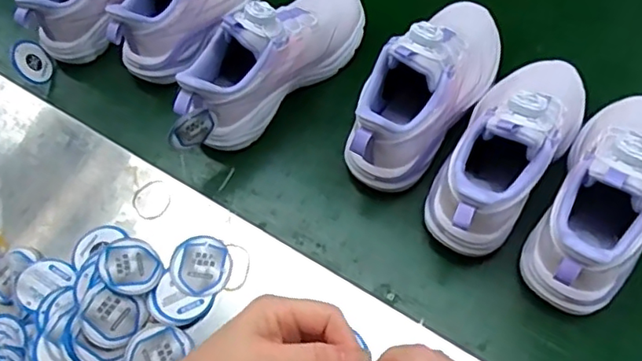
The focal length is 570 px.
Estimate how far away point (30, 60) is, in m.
0.62
